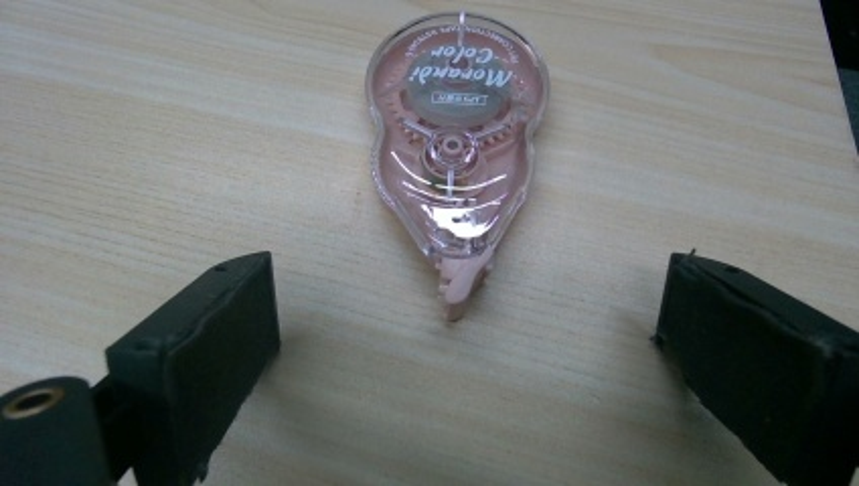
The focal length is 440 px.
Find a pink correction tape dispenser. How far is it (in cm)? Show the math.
Location: (456, 75)
Endpoints: (372, 148), (527, 180)
Span in the image = √((527 − 372)² + (180 − 148)²) = 158 px
True span ≈ 4.0 cm
Depth = focal length × true span ÷ span in the image = 440 × 4.0 ÷ 158 = 11.1 cm
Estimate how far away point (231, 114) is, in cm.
13.4
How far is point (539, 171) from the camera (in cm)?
12.4
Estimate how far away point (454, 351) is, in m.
0.100
